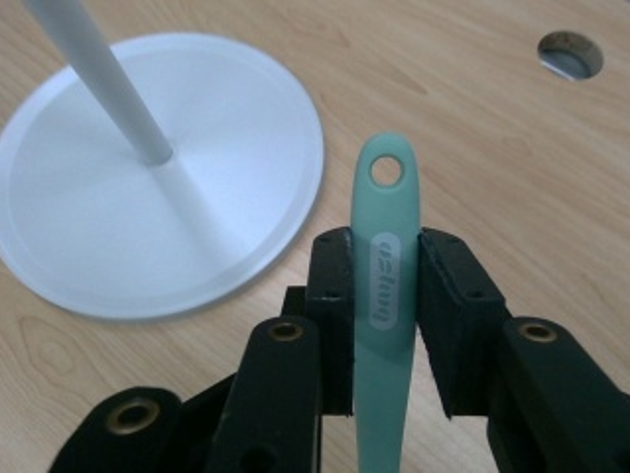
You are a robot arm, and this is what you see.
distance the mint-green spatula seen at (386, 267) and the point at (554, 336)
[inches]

about 1.6 in

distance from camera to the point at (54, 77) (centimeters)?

about 30.4 cm

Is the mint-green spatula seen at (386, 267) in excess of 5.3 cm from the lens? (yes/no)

yes

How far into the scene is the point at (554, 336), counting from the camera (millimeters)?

about 66 mm

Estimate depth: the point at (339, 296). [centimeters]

about 7.6 cm

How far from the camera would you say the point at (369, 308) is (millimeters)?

about 106 mm

